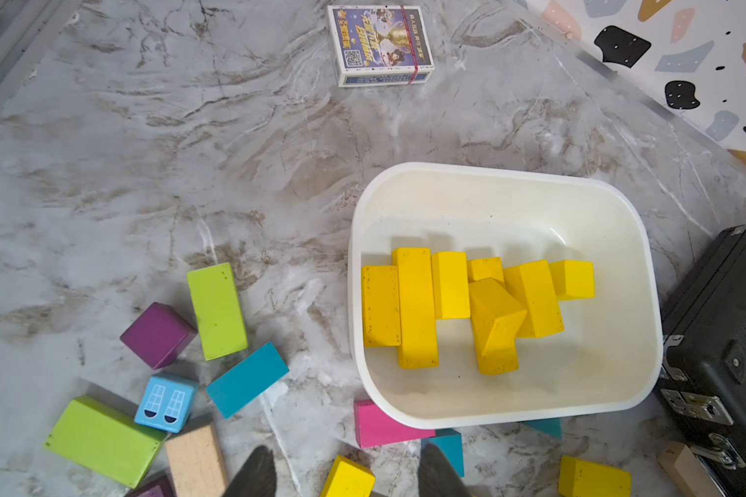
Judging by the image, how wide do you think the small teal cube seen at (161, 412) is? [cm] No need to be exact. Tell me briefly.
=> About 3 centimetres.
Give me the range from the camera to the short yellow block seen at (451, 285). [cm] No need to be exact. Tell me briefly.
=> Roughly 25 centimetres.
